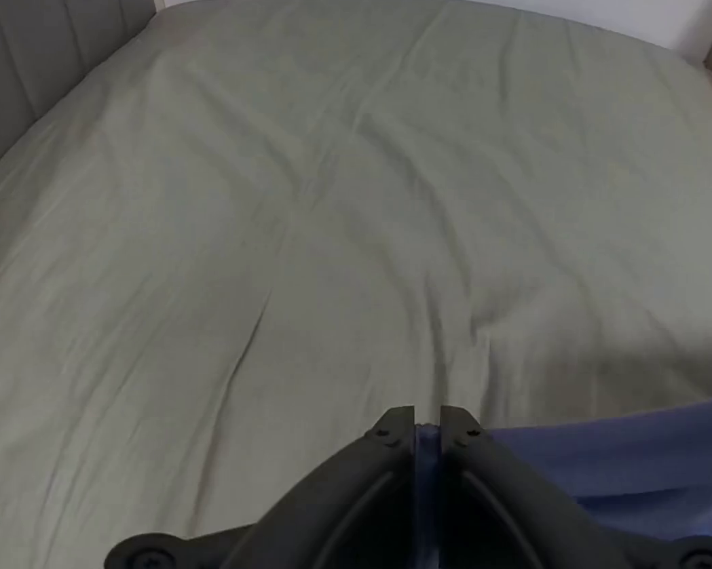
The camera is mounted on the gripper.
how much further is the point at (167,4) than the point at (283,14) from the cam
0.149 m.

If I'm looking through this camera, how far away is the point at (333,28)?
0.575 m.

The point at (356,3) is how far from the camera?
0.656 m.

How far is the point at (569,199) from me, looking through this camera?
0.337 m.

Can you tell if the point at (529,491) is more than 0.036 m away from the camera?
Yep.

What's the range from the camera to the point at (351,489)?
0.073 m.

